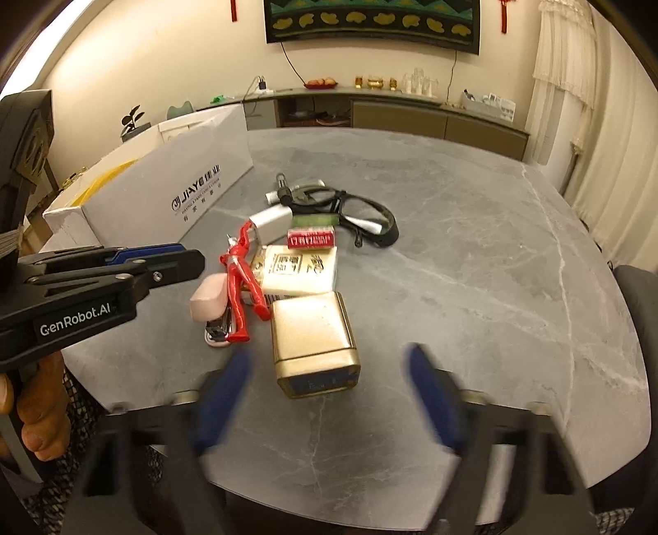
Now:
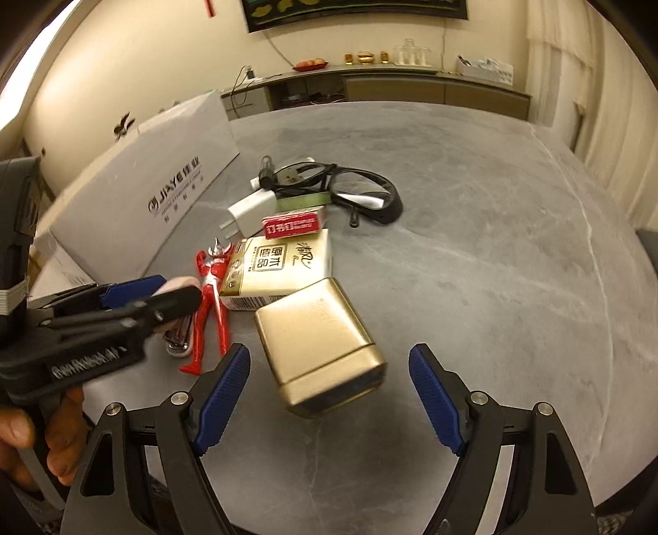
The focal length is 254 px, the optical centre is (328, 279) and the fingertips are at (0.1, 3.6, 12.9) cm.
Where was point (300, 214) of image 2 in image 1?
[319, 232]
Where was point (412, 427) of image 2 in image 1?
[398, 409]
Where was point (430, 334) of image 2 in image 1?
[414, 337]
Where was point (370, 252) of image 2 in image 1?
[368, 268]
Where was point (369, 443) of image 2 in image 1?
[362, 420]
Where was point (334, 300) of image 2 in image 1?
[334, 308]
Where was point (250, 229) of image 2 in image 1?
[267, 237]
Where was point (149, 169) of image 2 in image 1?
[176, 170]
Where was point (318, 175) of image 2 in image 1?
[329, 199]
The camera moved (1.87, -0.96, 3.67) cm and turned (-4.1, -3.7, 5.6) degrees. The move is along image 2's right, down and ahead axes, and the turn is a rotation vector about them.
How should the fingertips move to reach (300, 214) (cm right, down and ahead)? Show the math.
Match in image 1: (319, 232)
Lens distortion: small
Without the rotation = (319, 232) rotated by (4.1, 3.7, -5.6) degrees = (330, 213)
Parallax in x = 330 - 300 = 30 px
Pixels from centre = 330 - 328 = 2 px
Depth = (focal length * move right - pixels from centre * move ahead) / parallax = (254 * 1.87 - 2 * 3.67) / 30 = (474.98 - 7.34) / 30 = 467.64 / 30 = 15.6 cm
Right of the camera = (x - centre x) * depth / focal length = (300 - 328) * 15.6 / 254 = -1.7 cm
Down from the camera = (y - centre y) * depth / focal length = (214 - 279) * 15.6 / 254 = -4.0 cm
From the fingertips = (right, down, depth) - fingertips = (-1.7, -4.0, 15.6) - (0.1, 3.6, 12.9) = (-1.8, -7.6, 2.7) cm
Would closing now pinch that exact spot? no
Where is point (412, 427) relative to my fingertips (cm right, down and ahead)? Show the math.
Match in image 1: (398, 409)
Lens distortion: too large to triangulate
Estimated depth: about 11.5 cm
Right of the camera: about 4.5 cm
Down from the camera: about 8.1 cm
From the fingertips = (right, down, depth) - fingertips = (4.5, 8.1, 11.5) - (0.1, 3.6, 12.9) = (4.4, 4.5, -1.4) cm
Would closing now pinch that exact spot? no
